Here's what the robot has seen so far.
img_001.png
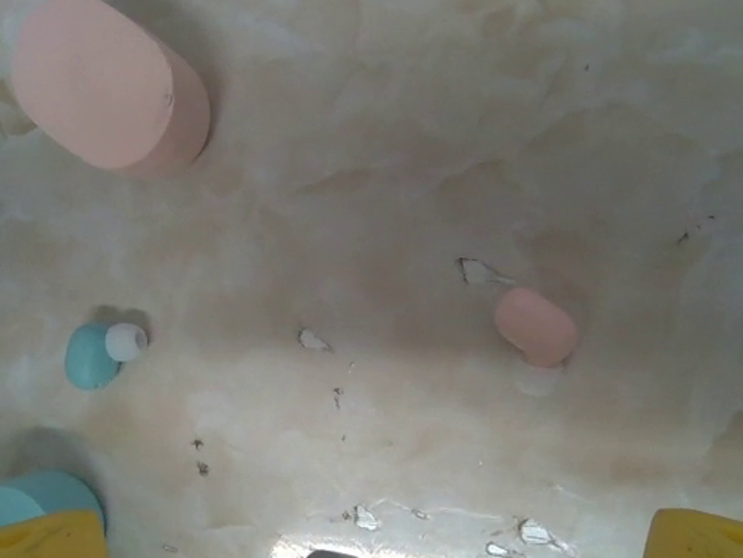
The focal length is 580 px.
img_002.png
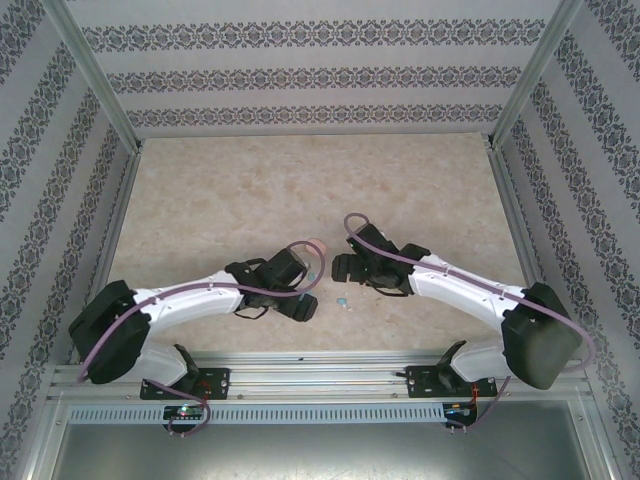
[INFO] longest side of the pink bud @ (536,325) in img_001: 0.022m.
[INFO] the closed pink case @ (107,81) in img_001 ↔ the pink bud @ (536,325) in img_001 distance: 0.133m.
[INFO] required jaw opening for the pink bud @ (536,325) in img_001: 0.014m.
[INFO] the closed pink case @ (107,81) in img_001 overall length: 0.061m.
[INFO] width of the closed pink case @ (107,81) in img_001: 0.040m.
